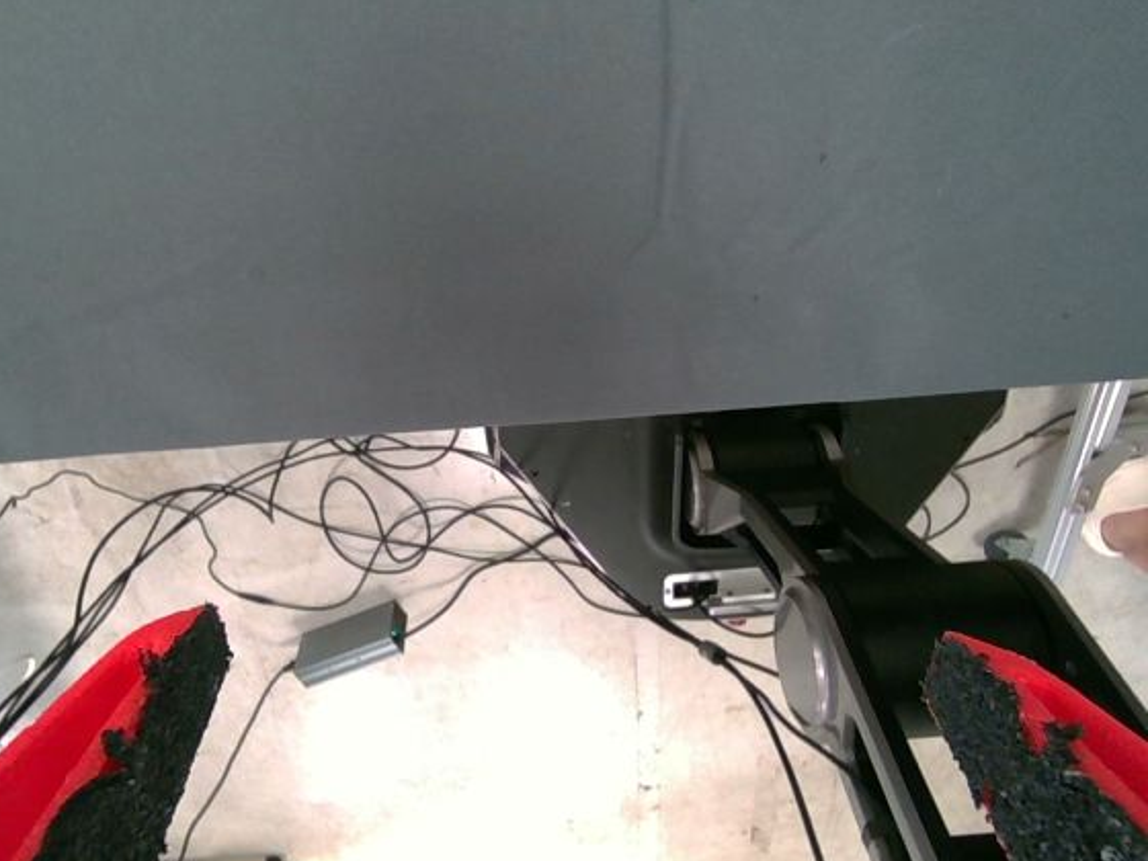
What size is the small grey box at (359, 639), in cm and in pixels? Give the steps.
True span: about 21.4 cm
Edge pixels: (296, 662), (405, 624)
Span in pixels = sqrt((405 - 296)^2 + (662 - 624)^2) = 115 px
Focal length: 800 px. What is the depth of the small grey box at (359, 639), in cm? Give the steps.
Distance from the camera = focal length * true span / span in pixels = 800 * 21.4 / 115 = 148.9 cm
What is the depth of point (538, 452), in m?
0.960
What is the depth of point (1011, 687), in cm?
8.4
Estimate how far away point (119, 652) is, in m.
0.081
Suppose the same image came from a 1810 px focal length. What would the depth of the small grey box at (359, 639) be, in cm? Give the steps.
Distance from the camera = focal length * true span / span in pixels = 1810 * 21.4 / 115 = 336.8 cm
